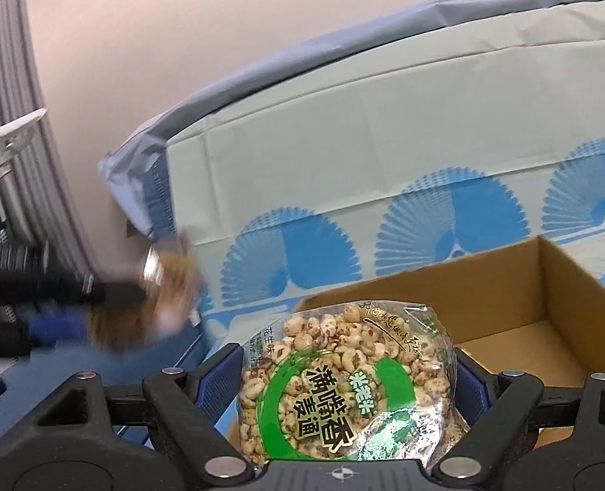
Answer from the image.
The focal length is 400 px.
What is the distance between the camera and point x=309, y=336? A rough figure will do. Around 12 cm.
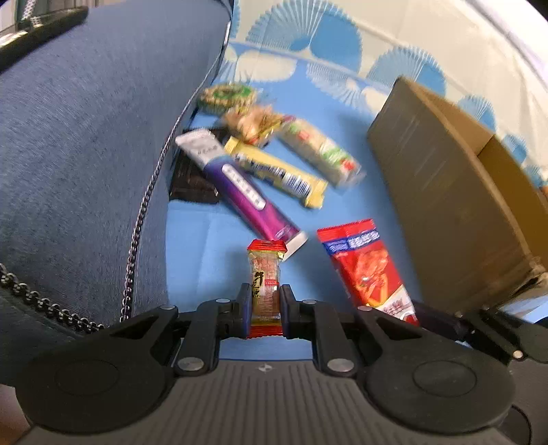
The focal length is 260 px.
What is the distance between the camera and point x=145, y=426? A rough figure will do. Around 4 cm.
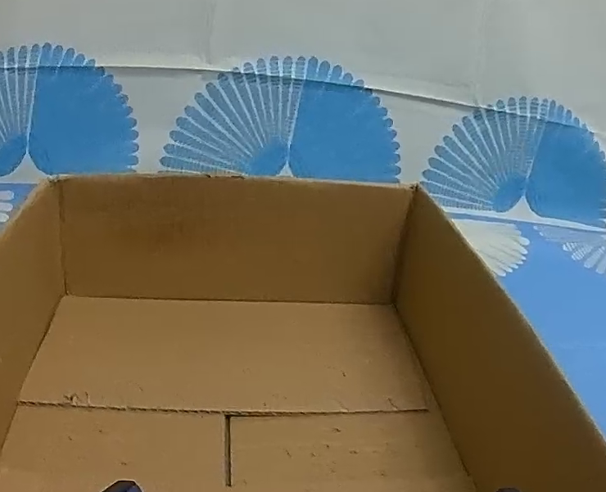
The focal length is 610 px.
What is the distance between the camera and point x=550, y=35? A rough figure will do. Around 68 cm.
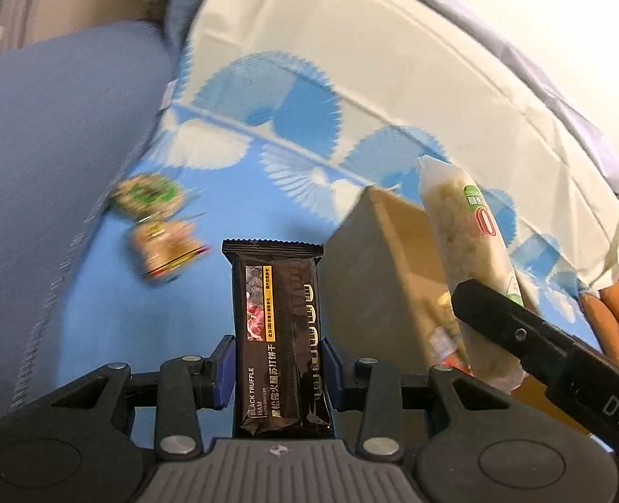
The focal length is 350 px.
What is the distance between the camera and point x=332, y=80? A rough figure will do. Around 57 cm.
